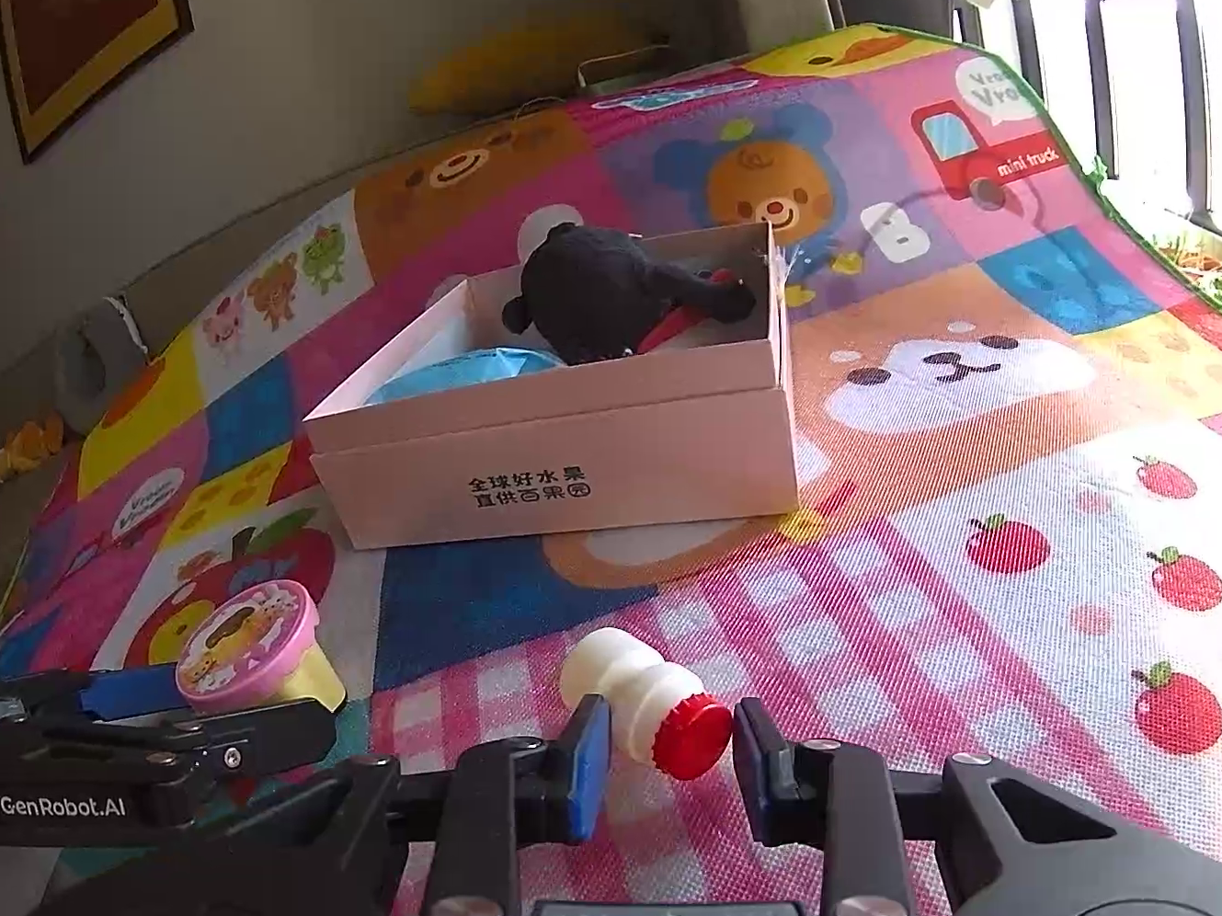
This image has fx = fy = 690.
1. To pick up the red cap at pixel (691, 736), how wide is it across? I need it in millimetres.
18 mm
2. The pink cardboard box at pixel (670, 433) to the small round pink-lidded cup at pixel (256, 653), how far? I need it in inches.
6.1 in
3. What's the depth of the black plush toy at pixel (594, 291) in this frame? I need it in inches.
12.5 in
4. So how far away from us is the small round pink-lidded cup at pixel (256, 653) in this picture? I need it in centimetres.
17.9 cm
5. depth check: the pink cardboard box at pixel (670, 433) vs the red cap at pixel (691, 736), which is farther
the pink cardboard box
